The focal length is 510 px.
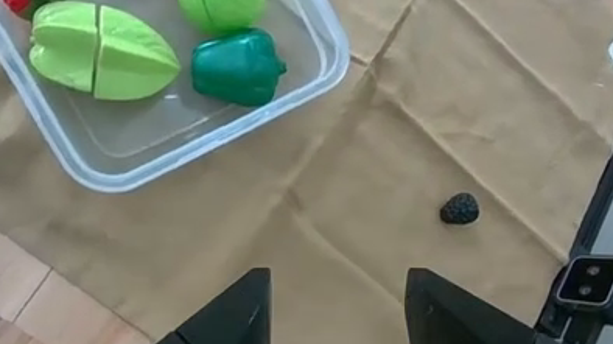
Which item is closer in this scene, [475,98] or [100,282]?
[100,282]

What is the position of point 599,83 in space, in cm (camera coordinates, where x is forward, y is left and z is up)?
(47.0, -27.0, 8.1)

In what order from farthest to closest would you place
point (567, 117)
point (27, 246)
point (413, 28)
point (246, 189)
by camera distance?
point (567, 117) → point (413, 28) → point (246, 189) → point (27, 246)

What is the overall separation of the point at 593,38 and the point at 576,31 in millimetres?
21

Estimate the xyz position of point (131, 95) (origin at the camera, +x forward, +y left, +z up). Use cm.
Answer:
(29.2, 10.0, 4.3)

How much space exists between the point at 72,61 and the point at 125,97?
0.108ft

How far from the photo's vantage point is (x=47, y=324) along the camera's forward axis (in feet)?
0.89

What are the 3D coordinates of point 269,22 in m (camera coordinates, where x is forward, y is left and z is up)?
(0.356, 0.025, 0.102)

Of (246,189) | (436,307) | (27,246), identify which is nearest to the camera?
(436,307)

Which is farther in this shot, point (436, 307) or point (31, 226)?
point (31, 226)

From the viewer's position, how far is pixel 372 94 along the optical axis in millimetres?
376

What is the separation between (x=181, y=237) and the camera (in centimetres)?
30.6

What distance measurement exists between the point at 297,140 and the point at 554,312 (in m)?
0.24

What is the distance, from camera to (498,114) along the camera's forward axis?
0.42 meters

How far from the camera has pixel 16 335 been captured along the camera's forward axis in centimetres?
26.5

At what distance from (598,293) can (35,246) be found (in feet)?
1.23

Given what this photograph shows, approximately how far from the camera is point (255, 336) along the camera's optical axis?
0.08 metres

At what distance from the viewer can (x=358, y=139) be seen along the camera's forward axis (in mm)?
364

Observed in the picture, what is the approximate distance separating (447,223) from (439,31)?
0.15 meters

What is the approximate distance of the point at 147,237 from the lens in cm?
29.9

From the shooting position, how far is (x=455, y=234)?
37.9cm

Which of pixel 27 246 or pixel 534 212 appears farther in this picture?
pixel 534 212

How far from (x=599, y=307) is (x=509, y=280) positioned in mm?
63
